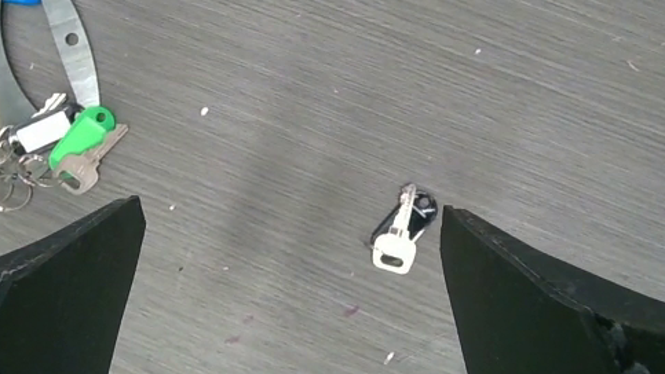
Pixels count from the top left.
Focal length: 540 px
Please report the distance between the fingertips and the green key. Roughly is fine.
The separation between the fingertips and the green key measures 0.21 metres.

